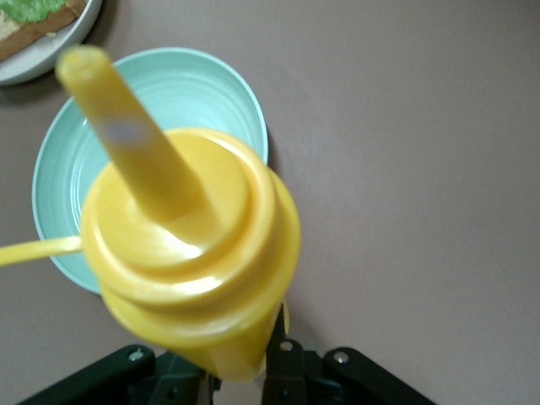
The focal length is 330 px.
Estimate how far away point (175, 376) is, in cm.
9.5
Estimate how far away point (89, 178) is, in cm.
27.9
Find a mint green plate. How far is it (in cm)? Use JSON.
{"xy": [186, 88], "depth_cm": 27.5}
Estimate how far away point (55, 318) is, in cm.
26.2
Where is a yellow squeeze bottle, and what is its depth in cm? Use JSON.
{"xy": [190, 225], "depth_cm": 5.9}
